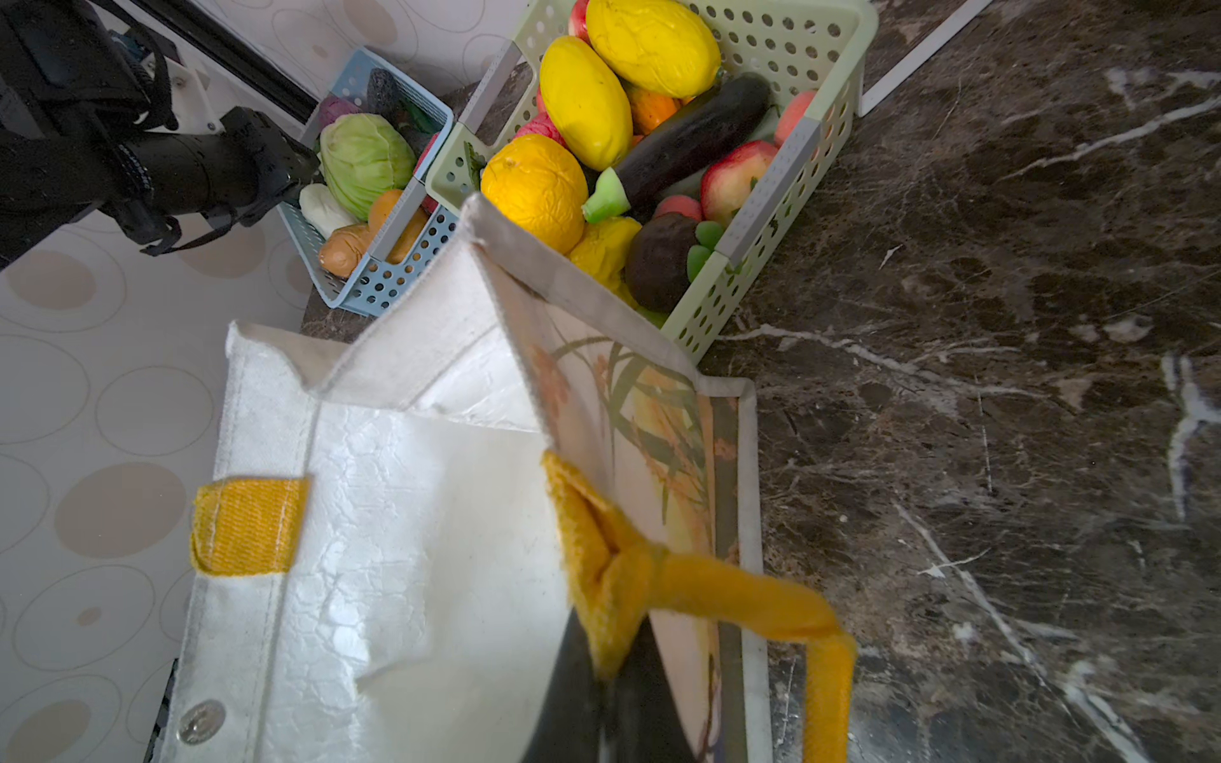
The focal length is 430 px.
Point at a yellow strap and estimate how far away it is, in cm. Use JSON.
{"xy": [248, 512], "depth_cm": 18.2}
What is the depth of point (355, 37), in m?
0.529
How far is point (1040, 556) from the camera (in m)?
0.206
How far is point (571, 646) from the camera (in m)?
0.075
